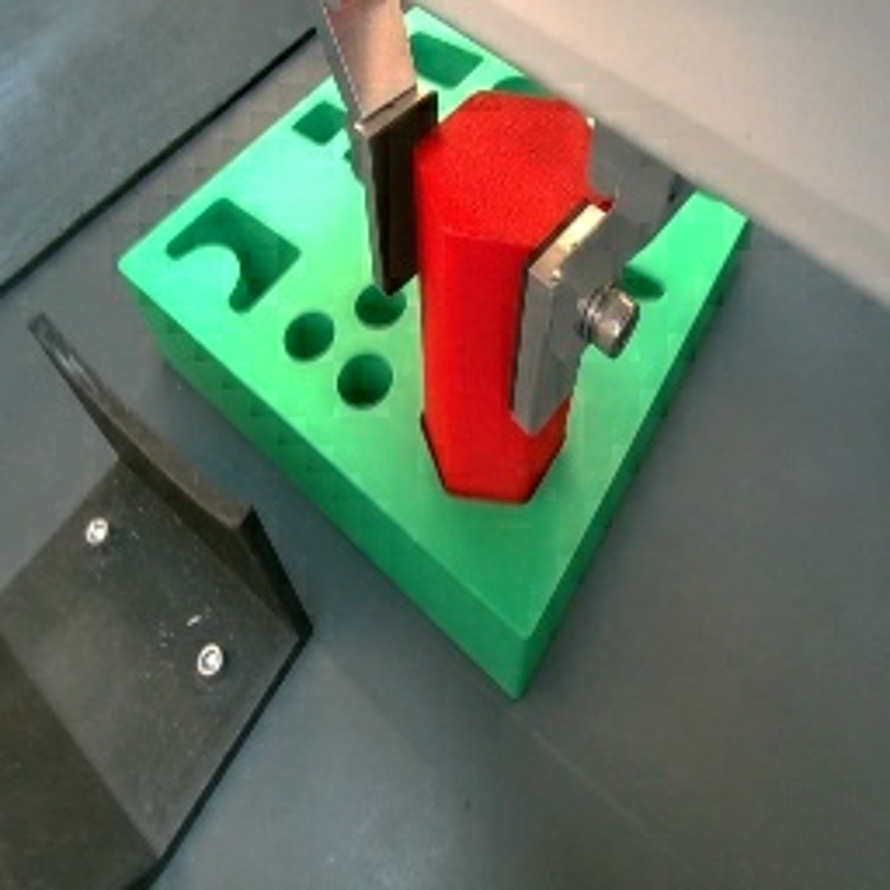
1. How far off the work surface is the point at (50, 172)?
2.1 cm.
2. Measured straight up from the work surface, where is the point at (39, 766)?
1.6 cm.
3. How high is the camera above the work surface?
21.0 cm.
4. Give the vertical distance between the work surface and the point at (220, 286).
4.5 cm.
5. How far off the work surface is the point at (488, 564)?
4.7 cm.
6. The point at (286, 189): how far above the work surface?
4.6 cm.
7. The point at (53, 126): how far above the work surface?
3.2 cm.
